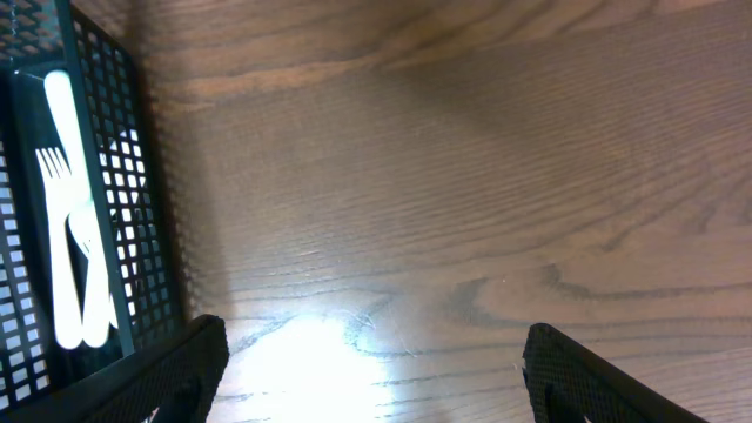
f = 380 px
**From the wrist camera view, how far is the black basket at [111, 111] from the fingertips? Report lengths in centimeters. Just the number.**
26.3

**State the distance between the gripper fingertips and the white fork at [53, 166]. Report lengths in centimeters. Just the number.**
32.8

